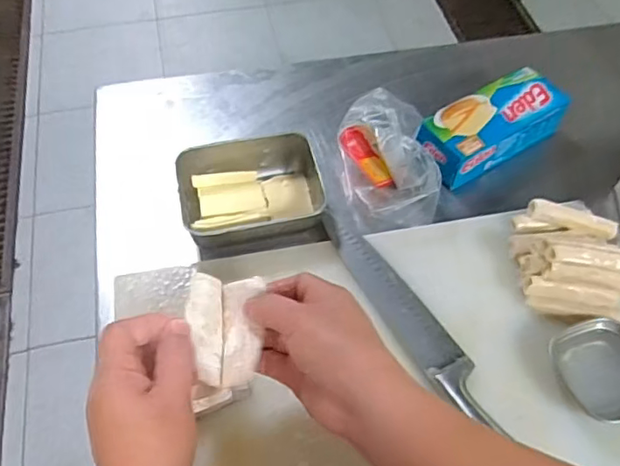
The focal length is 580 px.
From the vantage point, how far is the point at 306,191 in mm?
589

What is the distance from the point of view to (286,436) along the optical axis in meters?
0.442

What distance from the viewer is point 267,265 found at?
1.658ft

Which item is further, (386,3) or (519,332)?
(386,3)

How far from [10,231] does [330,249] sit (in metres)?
1.436

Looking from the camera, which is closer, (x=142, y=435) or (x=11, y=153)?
(x=142, y=435)

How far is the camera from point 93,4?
234.9 cm

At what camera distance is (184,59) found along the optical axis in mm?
2173

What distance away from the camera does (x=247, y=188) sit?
58.3 cm

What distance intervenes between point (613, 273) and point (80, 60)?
209.4 cm

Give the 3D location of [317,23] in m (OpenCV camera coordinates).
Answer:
(0.033, -0.893, 2.478)

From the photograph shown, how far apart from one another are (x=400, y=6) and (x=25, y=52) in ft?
4.831

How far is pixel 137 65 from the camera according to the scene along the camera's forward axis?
2.127 m

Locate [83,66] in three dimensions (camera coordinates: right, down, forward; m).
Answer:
(-0.822, -0.604, 2.108)

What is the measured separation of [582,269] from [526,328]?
0.072 m

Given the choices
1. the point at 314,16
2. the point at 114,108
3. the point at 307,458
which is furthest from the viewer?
the point at 314,16

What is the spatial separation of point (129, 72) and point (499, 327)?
6.301 ft

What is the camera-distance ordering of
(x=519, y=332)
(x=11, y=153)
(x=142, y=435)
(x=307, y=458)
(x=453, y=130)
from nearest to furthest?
(x=142, y=435)
(x=307, y=458)
(x=519, y=332)
(x=453, y=130)
(x=11, y=153)

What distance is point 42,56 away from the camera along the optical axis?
213.8 cm

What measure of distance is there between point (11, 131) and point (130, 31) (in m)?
0.649

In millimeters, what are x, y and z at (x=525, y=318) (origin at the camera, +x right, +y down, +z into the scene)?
(184, 73, 495)

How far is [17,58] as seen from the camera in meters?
2.123

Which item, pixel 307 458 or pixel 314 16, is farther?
pixel 314 16
